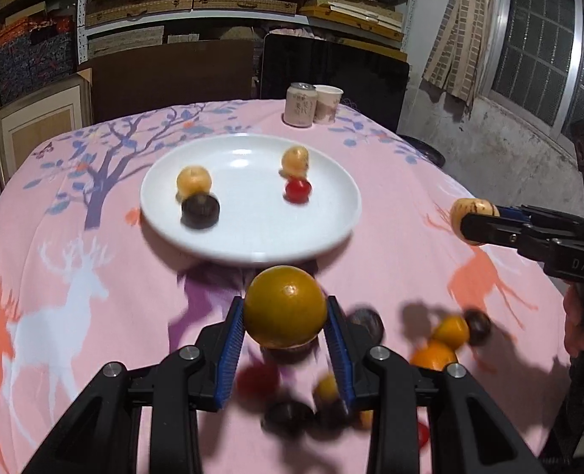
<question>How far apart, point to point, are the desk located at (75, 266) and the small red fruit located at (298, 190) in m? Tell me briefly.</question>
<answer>Roughly 0.269 metres.</answer>
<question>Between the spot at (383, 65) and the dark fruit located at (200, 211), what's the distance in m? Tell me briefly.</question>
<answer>About 1.604 metres, straight-line.</answer>
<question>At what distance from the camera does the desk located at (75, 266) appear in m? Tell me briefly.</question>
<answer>Depth: 0.202 metres.</answer>
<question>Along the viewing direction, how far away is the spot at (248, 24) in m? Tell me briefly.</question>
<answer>About 1.031 metres.</answer>
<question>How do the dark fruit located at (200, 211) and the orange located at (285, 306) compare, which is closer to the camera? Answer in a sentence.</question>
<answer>The orange is the nearer one.</answer>
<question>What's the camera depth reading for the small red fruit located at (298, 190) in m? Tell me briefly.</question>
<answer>Depth: 0.306 metres.</answer>
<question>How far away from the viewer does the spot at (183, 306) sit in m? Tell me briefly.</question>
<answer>Roughly 0.204 metres.</answer>
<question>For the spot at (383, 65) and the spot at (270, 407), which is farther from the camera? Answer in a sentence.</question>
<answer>It's the spot at (383, 65).</answer>
